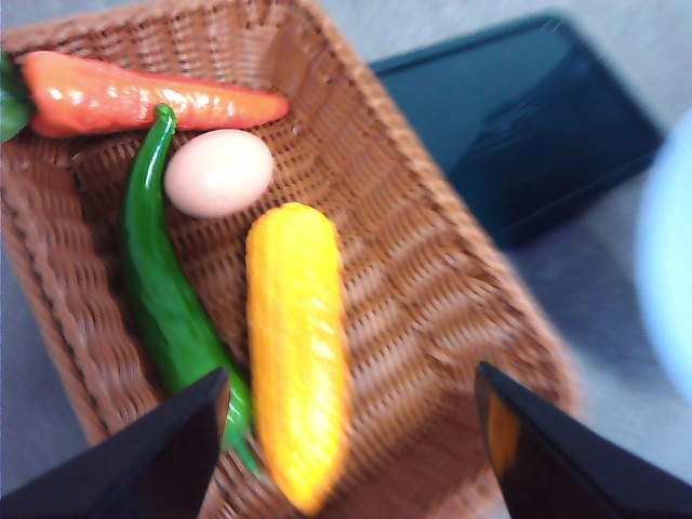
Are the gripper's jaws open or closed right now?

Open

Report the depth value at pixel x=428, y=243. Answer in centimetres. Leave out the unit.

27.1

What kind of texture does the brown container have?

A woven wicker pattern

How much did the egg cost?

I can't tell the egg's price from a photo.

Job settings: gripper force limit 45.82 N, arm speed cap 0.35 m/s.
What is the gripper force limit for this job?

The gripper force limit is 45.82 N.

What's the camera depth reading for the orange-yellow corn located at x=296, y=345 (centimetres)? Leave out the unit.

22.4

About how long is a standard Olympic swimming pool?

A standard Olympic swimming pool is 50 metres long.

